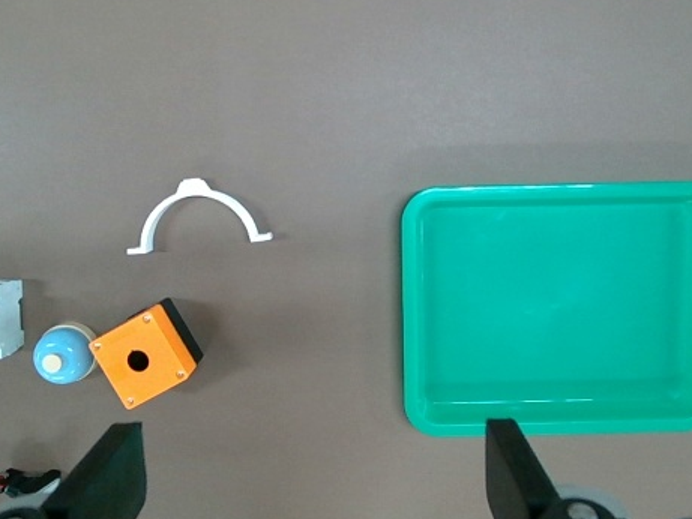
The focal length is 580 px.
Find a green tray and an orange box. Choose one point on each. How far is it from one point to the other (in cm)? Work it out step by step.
Green tray: at (562, 306), depth ≈ 62.1 cm
Orange box: at (140, 356), depth ≈ 57.6 cm
Offset in the image plane ≈ 43.8 cm
Depth offset = 62.1 − 57.6 = 4.5 cm
Straight-line distance = √(offset in the image plane² + depth offset²) = √(43.8² + 4.5²) = 44.0 cm
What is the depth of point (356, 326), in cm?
62.8
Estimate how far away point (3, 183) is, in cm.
61.6
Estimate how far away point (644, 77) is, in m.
0.596
